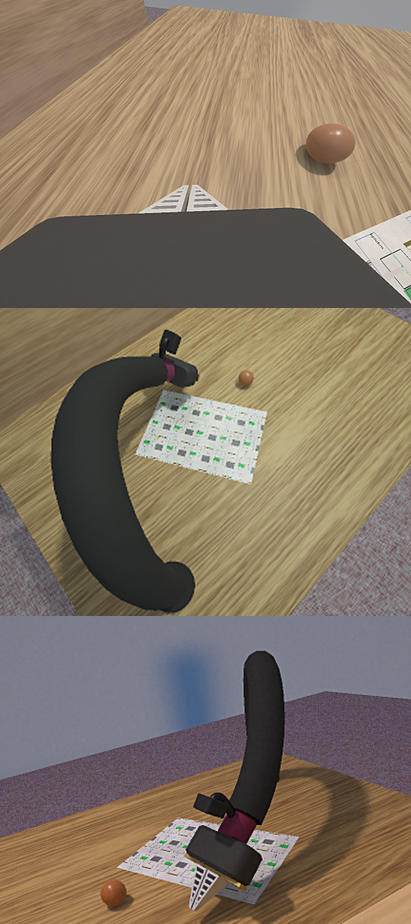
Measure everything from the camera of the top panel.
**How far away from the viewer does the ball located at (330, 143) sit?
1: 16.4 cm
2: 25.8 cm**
1

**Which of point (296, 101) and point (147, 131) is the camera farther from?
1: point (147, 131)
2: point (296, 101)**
2

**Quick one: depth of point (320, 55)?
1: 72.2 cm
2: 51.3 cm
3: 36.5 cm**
3

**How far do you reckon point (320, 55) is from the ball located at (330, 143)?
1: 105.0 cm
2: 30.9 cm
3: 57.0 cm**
2

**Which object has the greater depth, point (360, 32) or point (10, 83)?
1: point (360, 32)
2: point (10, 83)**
1

